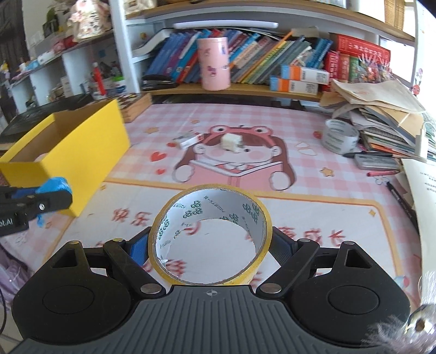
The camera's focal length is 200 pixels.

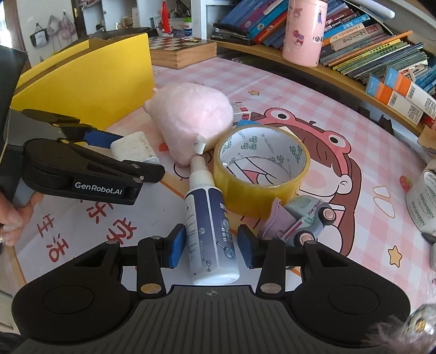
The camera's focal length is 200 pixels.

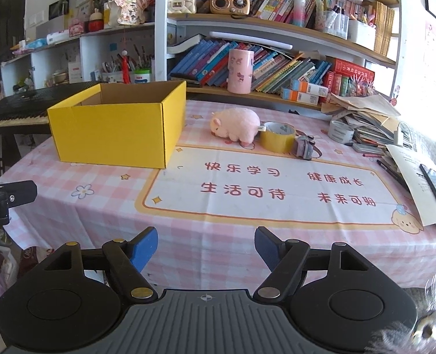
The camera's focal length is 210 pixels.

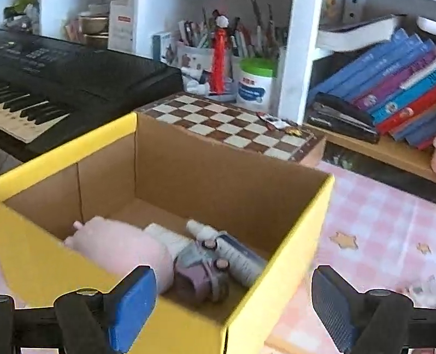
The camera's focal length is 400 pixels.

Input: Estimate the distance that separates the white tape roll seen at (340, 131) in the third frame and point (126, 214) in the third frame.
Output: 57.8 centimetres
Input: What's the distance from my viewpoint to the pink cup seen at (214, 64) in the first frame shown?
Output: 50.5 centimetres
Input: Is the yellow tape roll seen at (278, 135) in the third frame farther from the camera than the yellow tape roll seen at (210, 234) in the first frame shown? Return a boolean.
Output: true
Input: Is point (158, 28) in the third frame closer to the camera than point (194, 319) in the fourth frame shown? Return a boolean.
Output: false
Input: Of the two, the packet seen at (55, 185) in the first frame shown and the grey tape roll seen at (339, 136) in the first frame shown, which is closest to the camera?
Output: the packet
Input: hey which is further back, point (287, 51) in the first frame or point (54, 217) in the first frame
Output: point (287, 51) in the first frame
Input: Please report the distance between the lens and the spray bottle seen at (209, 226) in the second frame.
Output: 13.6 centimetres
